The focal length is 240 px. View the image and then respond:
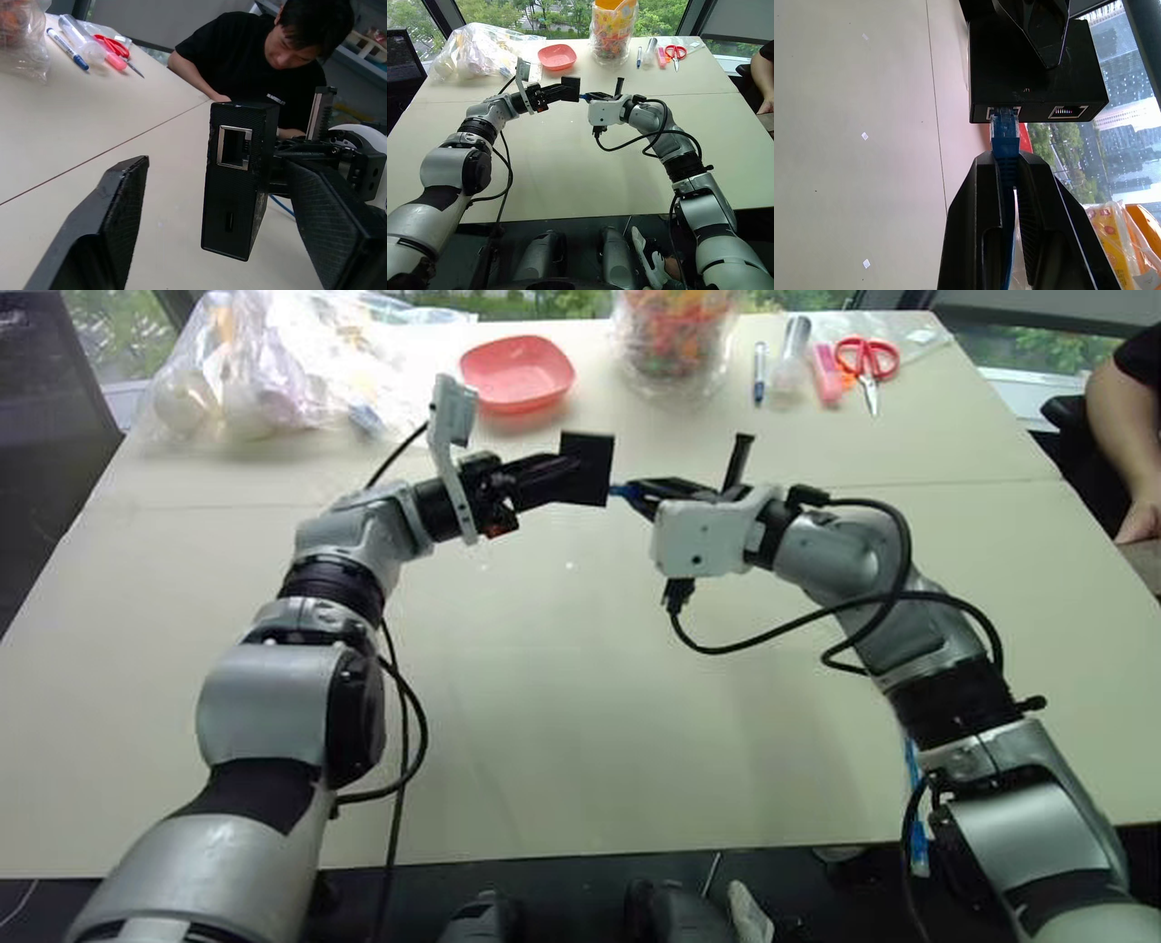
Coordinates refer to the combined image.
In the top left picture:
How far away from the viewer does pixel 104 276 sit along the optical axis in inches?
2.46

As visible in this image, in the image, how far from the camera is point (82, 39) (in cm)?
41.8

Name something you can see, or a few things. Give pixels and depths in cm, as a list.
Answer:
- person (259, 54): 83.8 cm
- box (236, 181): 9.2 cm

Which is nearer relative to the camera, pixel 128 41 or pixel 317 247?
pixel 317 247

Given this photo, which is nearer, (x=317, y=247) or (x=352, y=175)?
(x=317, y=247)

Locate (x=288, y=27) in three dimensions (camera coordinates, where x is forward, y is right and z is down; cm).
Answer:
(69.9, 28.0, -35.2)

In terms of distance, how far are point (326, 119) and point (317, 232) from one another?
11.5 cm

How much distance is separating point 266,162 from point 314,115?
89mm

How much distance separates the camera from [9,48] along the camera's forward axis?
31.3 cm

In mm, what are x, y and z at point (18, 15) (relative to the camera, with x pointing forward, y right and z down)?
(318, -236, -178)

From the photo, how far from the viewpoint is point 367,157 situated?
13.3 cm

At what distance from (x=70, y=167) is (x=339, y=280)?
0.773 ft

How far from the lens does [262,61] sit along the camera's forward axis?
84.1 centimetres

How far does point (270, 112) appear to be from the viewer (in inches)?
3.70

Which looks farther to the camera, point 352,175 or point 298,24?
point 298,24

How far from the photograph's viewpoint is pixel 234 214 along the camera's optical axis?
0.315 ft

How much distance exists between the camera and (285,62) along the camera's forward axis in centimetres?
78.4

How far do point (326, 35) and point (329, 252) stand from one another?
2.578 ft
